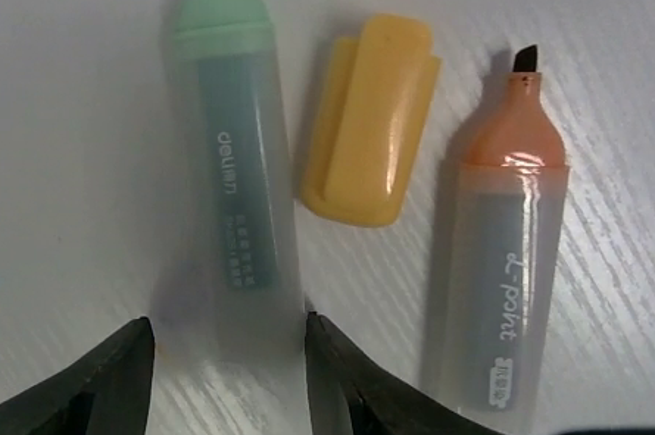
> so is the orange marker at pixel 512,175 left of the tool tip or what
no
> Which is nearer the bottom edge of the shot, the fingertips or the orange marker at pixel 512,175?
The fingertips are closer to the bottom edge than the orange marker at pixel 512,175.
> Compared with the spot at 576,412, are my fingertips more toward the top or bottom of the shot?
The fingertips are closer to the top edge than the spot at 576,412.
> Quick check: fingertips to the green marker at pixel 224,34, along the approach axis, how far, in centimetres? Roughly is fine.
Around 4 cm forward.
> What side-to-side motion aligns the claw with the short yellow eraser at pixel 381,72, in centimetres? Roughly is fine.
3 cm to the right, approximately.
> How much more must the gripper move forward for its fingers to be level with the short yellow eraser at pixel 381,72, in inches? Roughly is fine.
1 in or so.
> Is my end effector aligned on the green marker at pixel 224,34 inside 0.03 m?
no
